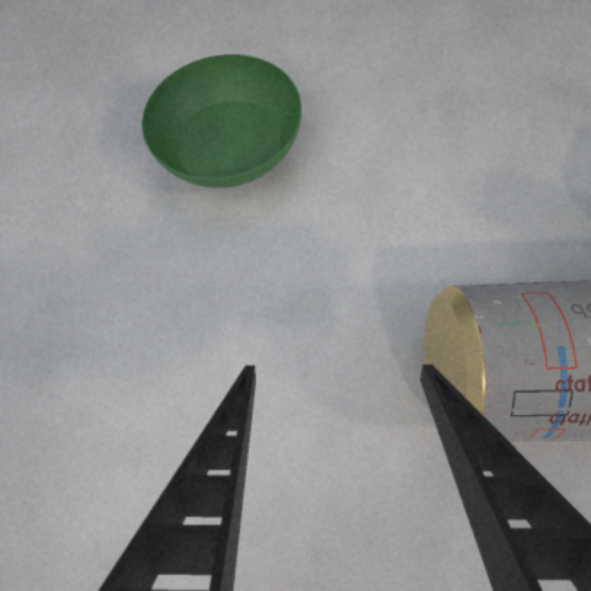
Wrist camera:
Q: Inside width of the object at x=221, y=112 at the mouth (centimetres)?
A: 9.3
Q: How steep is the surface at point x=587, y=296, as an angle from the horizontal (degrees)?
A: 33
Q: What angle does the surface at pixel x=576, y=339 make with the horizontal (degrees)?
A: 1
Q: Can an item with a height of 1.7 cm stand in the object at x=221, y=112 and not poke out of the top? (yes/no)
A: Yes.
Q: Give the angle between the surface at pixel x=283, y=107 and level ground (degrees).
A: 53
